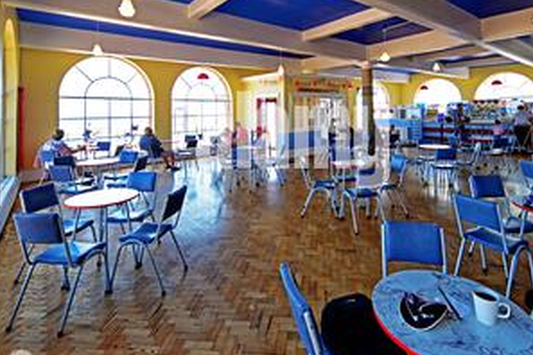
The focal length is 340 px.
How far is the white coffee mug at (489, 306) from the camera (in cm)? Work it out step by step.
Edges: (473, 308), (511, 308)
Physical size ≈ 14.0 cm
Size in pixels = 511 - 473 = 38 px
Depth = focal length * physical size / size in pixels = 340 * 14.0 / 38 = 125.3 cm
